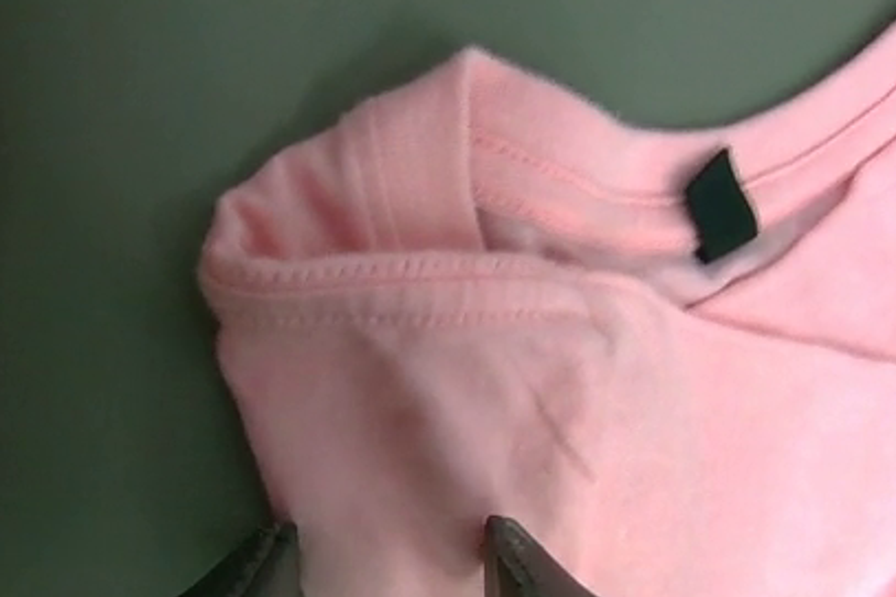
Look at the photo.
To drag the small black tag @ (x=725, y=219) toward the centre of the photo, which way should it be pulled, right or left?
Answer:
Left.
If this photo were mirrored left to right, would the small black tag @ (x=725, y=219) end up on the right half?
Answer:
No.
